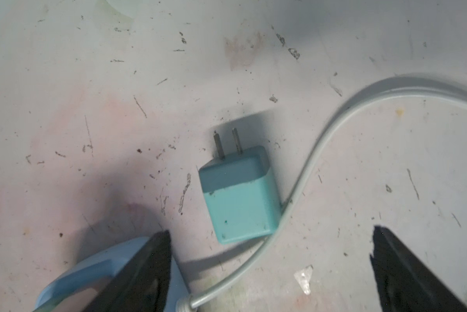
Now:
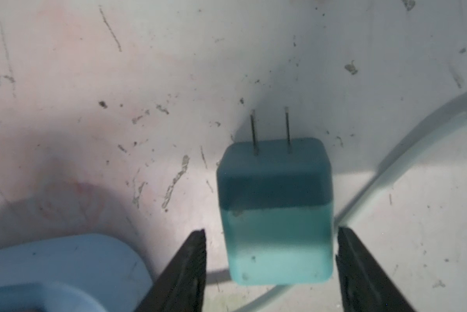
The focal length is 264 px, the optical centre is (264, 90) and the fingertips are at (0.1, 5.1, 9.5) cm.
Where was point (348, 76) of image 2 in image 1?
[272, 104]
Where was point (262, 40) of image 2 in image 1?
[220, 94]
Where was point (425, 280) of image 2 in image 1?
[362, 237]
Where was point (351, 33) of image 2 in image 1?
[268, 79]
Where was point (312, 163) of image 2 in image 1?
[252, 155]
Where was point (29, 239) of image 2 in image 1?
[102, 249]
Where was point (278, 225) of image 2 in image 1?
[236, 197]
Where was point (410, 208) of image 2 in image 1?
[335, 182]
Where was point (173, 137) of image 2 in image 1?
[180, 163]
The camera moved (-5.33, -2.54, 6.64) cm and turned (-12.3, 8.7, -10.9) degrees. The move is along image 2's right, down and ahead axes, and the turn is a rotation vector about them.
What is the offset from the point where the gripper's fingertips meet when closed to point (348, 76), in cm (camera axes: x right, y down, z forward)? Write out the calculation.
Same point in image 1: (272, 104)
Lens distortion: small
With the camera's turn undone = (272, 104) rotated by (12.3, -8.7, 10.9) degrees = (234, 44)
Disparity in x = 234 - 348 = -114 px
Pixels from centre = 234 - 264 = -30 px
Depth = (focal length * move right - pixels from centre * move ahead) / disparity = (264 * (-5.33) - (-30) * 6.64) / (-114) = (-1407.12 - (-199.2)) / (-114) = -1207.92 / (-114) = 10.6 cm
Right of the camera = (x - centre x) * depth / focal length = (348 - 264) * 10.6 / 264 = 3.4 cm
Down from the camera = (y - centre y) * depth / focal length = (76 - 90) * 10.6 / 264 = -0.6 cm
From the fingertips = (right, down, depth) - fingertips = (3.4, -0.6, 10.6) - (0.1, 5.1, 9.5) = (3.3, -5.7, 1.1) cm
Between the fingers? no
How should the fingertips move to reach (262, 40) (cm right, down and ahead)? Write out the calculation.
Same point in image 1: (220, 94)
Lens distortion: small
With the camera's turn undone = (220, 94) rotated by (12.3, -8.7, 10.9) degrees = (182, 23)
Disparity in x = 182 - 262 = -80 px
Pixels from centre = 182 - 264 = -82 px
Depth = (focal length * move right - pixels from centre * move ahead) / disparity = (264 * (-5.33) - (-82) * 6.64) / (-80) = (-1407.12 - (-544.48)) / (-80) = -862.64 / (-80) = 10.8 cm
Right of the camera = (x - centre x) * depth / focal length = (262 - 264) * 10.8 / 264 = -0.1 cm
Down from the camera = (y - centre y) * depth / focal length = (40 - 90) * 10.8 / 264 = -2.0 cm
From the fingertips = (right, down, depth) - fingertips = (-0.1, -2.0, 10.8) - (0.1, 5.1, 9.5) = (-0.2, -7.1, 1.3) cm
Between the fingers? no
